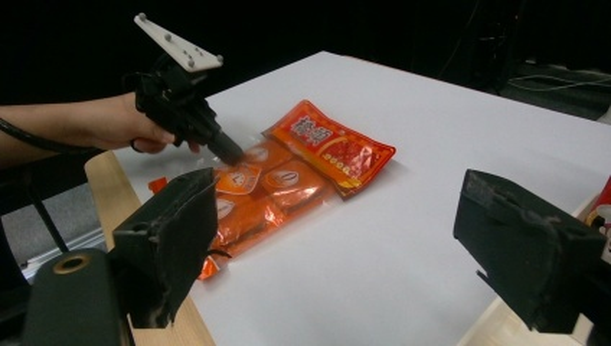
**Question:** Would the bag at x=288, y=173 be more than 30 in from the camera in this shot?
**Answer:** No

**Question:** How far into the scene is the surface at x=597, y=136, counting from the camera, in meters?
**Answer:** 0.373

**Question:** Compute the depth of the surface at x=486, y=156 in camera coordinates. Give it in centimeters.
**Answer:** 37.0

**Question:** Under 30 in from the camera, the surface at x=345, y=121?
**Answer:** Yes

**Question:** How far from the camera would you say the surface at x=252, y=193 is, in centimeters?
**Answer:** 36.0

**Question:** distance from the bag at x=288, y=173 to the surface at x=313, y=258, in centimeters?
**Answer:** 12.1

